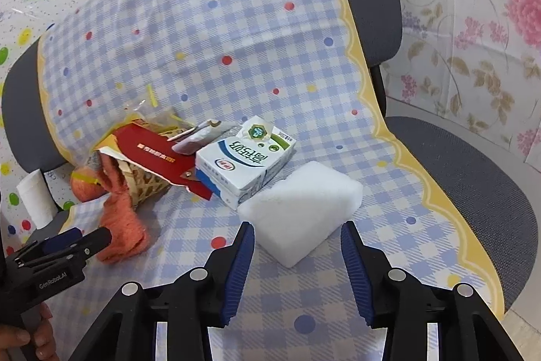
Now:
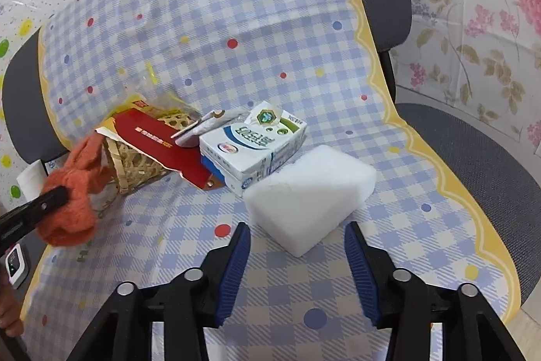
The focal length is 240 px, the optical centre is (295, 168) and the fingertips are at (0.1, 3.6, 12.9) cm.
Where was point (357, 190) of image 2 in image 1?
[345, 204]
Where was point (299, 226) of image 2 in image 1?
[291, 238]
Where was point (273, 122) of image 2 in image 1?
[264, 137]
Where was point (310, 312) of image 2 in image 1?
[300, 318]
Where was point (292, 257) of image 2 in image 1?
[283, 268]
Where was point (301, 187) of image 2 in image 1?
[293, 200]
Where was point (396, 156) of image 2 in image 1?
[384, 170]
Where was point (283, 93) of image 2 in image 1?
[276, 109]
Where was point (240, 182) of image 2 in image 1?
[237, 198]
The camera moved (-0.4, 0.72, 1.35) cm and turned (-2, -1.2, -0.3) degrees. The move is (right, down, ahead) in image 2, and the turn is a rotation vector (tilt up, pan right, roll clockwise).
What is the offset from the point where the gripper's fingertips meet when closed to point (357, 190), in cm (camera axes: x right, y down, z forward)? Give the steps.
Match in image 1: (345, 204)
Lens distortion: small
Corrected for the turn = (345, 204) rotated by (2, 1.2, 0.3) degrees = (350, 196)
Shift in x = 350 - 357 = -7 px, too small to triangulate
Estimated depth ≈ 19.6 cm
Right of the camera ≈ 5.2 cm
Down from the camera ≈ 1.9 cm
Offset = (right, down, depth) - fingertips = (5.2, 1.9, 19.6) - (0.1, 3.6, 12.9) = (5.1, -1.7, 6.7) cm
Between the fingers? no
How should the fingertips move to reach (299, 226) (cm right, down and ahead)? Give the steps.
Match in image 1: (291, 238)
Lens distortion: small
Corrected for the turn = (291, 238) rotated by (2, 1.2, 0.3) degrees = (296, 229)
Shift in x = 296 - 299 = -3 px, too small to triangulate
Estimated depth ≈ 17.3 cm
Right of the camera = (x - centre x) · depth / focal length = (299 - 295) · 17.3 / 240 = 0.3 cm
Down from the camera = (y - centre y) · depth / focal length = (226 - 168) · 17.3 / 240 = 4.2 cm
Offset = (right, down, depth) - fingertips = (0.3, 4.2, 17.3) - (0.1, 3.6, 12.9) = (0.2, 0.6, 4.4) cm
Between the fingers? no
